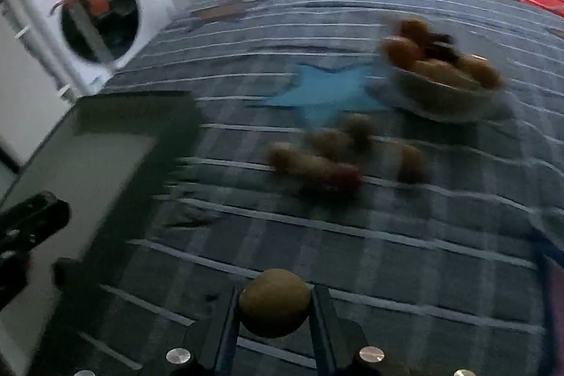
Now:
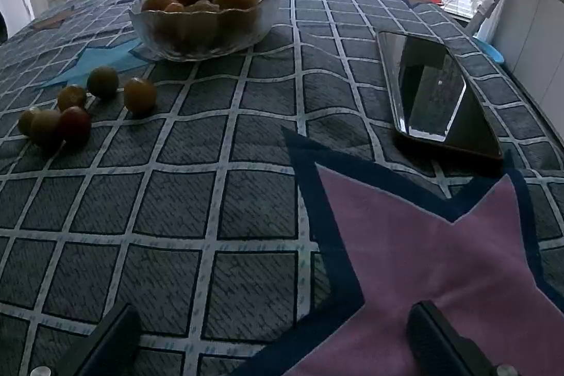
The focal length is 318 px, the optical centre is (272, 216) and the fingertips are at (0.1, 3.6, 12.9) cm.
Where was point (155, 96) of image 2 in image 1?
[421, 163]
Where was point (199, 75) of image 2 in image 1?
[444, 140]
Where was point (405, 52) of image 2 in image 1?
out of view
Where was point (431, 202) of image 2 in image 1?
out of view
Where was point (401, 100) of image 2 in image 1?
out of view
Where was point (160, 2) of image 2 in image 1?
[405, 55]
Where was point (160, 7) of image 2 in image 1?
[412, 65]
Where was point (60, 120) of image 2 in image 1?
[334, 172]
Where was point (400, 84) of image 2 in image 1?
out of view
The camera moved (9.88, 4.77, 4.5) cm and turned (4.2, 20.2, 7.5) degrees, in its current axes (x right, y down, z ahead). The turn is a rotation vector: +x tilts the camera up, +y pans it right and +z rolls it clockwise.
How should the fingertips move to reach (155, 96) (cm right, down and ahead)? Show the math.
Same point in image 1: (421, 163)
Lens distortion: too large to triangulate
Depth ≈ 18.4 cm
Right of the camera ≈ -7.5 cm
Down from the camera ≈ -7.7 cm
Offset = (right, down, depth) − fingertips = (-7.5, -7.7, 18.4) − (0.1, 3.6, 12.9) = (-7.6, -11.3, 5.5) cm
Between the fingers? no
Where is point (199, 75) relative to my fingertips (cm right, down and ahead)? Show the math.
Same point in image 1: (444, 140)
Lens distortion: too large to triangulate
Depth ≈ 21.1 cm
Right of the camera ≈ -5.3 cm
Down from the camera ≈ -10.3 cm
Offset = (right, down, depth) − fingertips = (-5.3, -10.3, 21.1) − (0.1, 3.6, 12.9) = (-5.4, -13.9, 8.2) cm
Between the fingers? no
